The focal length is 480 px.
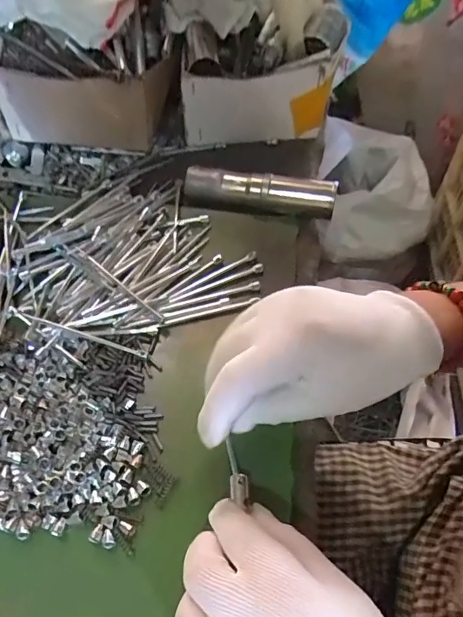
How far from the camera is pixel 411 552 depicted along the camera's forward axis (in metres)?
0.34

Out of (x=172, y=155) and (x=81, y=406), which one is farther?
(x=172, y=155)

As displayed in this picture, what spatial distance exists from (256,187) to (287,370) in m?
0.21

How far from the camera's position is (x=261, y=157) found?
46.5 cm

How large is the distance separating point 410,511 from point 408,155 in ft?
2.22

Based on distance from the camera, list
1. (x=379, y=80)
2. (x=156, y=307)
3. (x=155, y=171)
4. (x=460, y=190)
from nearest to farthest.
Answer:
(x=156, y=307) → (x=155, y=171) → (x=460, y=190) → (x=379, y=80)

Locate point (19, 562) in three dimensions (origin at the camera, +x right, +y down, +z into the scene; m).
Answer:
(-0.124, 0.148, 0.258)

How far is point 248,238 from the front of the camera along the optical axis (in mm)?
395

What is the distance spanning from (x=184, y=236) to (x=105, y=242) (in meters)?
0.06

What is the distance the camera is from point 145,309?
1.143 feet

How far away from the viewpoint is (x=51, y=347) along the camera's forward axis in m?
0.33

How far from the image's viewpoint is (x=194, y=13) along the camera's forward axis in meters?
0.41

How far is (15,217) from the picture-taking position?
39.6 centimetres

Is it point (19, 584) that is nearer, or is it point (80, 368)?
point (19, 584)

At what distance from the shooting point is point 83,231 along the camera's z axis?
0.38 metres

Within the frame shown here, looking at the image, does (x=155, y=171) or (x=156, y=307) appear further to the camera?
(x=155, y=171)

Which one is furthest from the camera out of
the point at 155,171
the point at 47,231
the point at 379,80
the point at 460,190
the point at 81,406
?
the point at 379,80

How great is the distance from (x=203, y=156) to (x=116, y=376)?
23.5 cm

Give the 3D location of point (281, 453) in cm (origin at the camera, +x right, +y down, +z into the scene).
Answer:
(3.2, 9.3, 29.3)

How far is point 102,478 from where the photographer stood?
0.921ft

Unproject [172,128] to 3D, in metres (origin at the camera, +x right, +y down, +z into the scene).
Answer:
(-0.054, -0.158, 0.465)

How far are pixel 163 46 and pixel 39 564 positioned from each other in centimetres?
39.6

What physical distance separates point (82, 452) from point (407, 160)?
776mm
